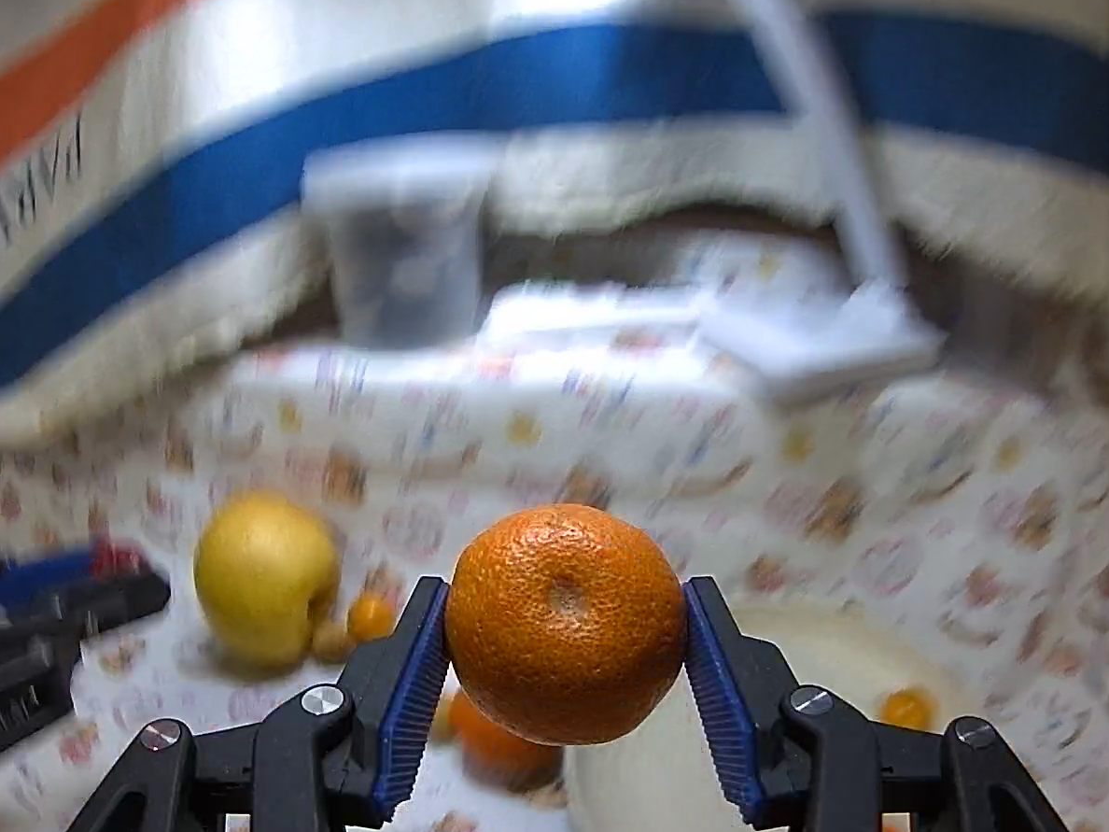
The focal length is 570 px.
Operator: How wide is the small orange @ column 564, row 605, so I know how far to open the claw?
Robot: Roughly 1.8 inches.
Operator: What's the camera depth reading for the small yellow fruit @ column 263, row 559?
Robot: I'd estimate 9.6 inches.
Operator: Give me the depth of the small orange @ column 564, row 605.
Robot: Roughly 3.9 inches.
